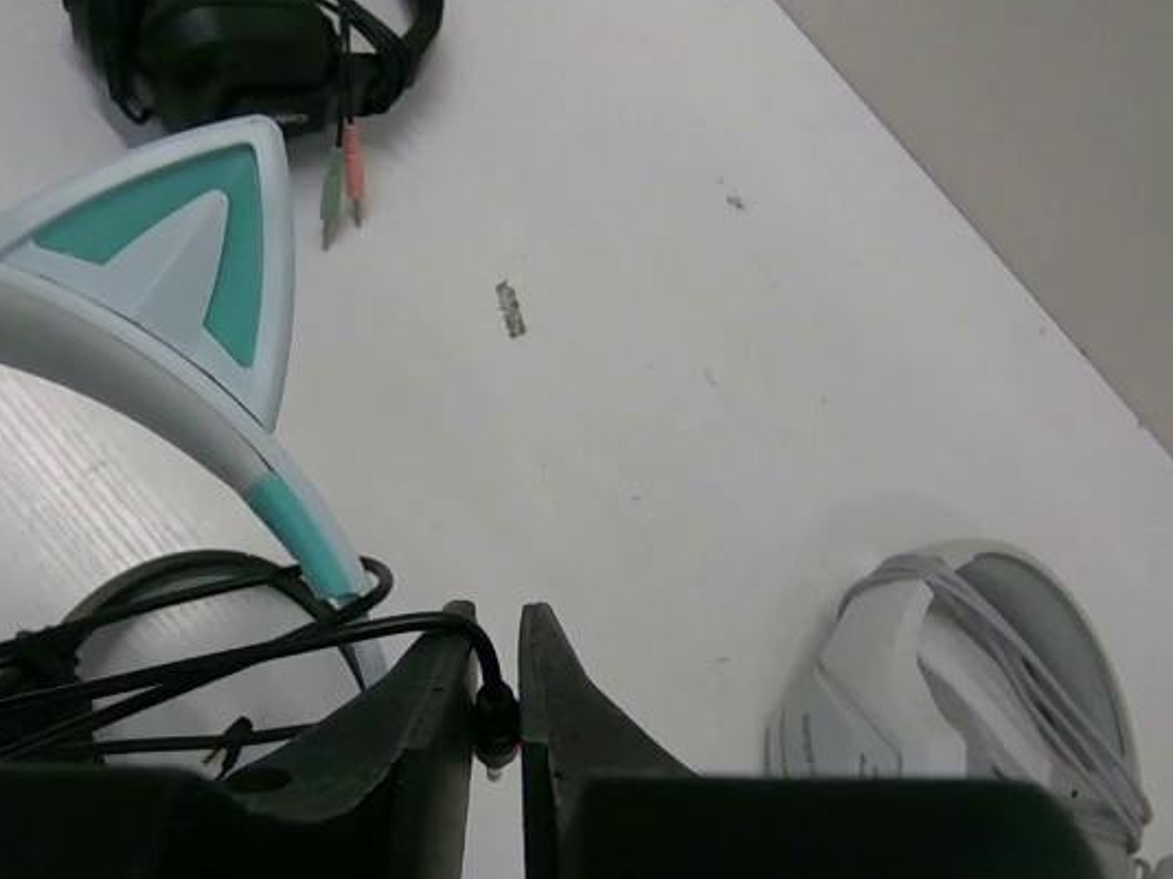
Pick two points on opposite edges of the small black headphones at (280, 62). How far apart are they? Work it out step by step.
Real span ≈ 14.5 cm
Endpoints: (93, 62), (422, 62)
Apparent span = 422 − 93 = 329 px
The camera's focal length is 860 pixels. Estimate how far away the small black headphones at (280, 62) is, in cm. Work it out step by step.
Distance from the camera = focal length × real span / apparent span = 860 × 14.5 / 329 = 37.9 cm
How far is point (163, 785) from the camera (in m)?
0.034
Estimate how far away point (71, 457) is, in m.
0.354
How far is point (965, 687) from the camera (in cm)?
46.7
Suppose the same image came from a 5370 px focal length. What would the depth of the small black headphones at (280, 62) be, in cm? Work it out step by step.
Distance from the camera = focal length × real span / apparent span = 5370 × 14.5 / 329 = 236.7 cm
